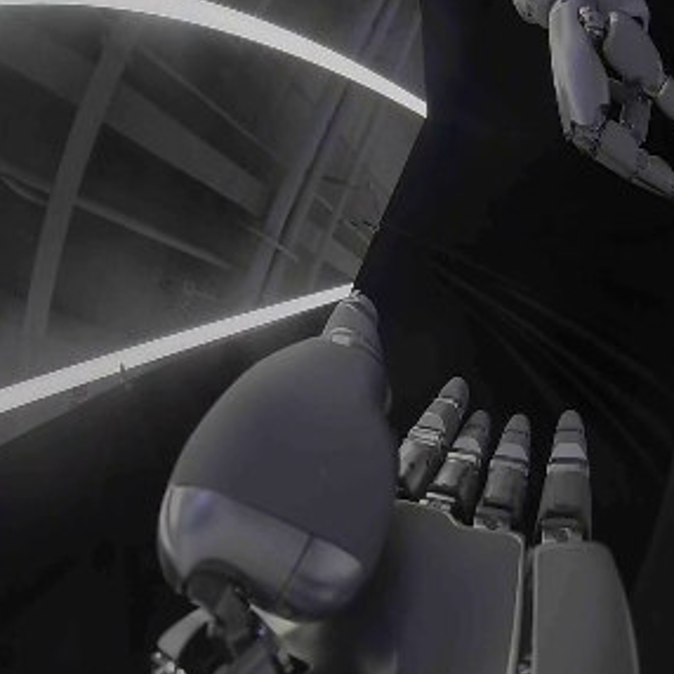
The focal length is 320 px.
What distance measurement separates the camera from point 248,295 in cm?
232.5

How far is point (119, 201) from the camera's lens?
168.1 centimetres

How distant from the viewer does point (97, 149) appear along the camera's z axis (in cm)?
147.2

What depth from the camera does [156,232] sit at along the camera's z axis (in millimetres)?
1894
